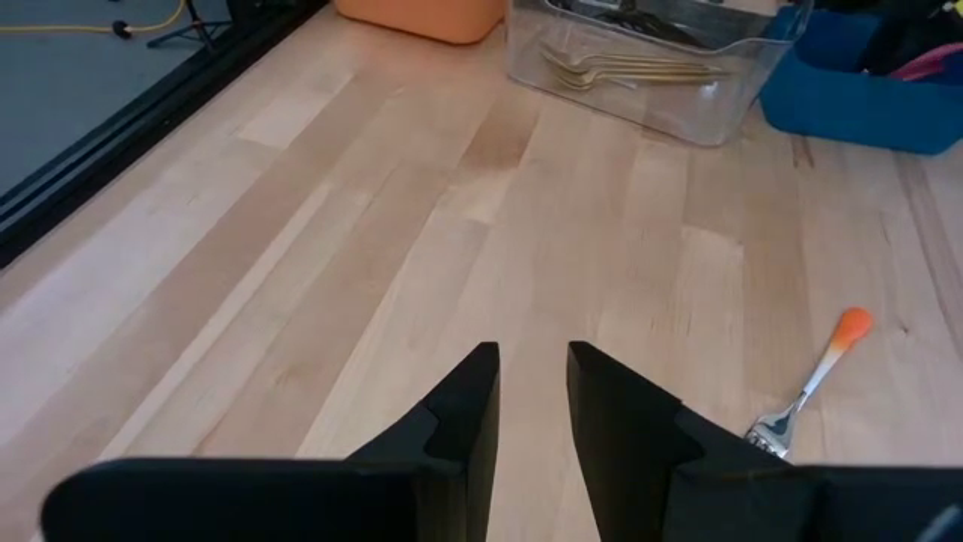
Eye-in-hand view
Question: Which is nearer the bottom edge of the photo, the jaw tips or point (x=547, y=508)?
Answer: point (x=547, y=508)

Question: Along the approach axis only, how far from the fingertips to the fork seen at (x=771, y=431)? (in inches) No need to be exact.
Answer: 5

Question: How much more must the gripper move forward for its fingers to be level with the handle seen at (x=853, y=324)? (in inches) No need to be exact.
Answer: 8

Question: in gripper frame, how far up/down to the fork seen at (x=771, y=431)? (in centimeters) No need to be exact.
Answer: down by 13

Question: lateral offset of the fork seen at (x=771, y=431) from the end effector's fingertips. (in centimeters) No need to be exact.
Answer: right by 16

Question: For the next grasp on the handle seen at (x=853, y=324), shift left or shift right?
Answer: right

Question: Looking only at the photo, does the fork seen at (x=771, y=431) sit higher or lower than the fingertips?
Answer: lower

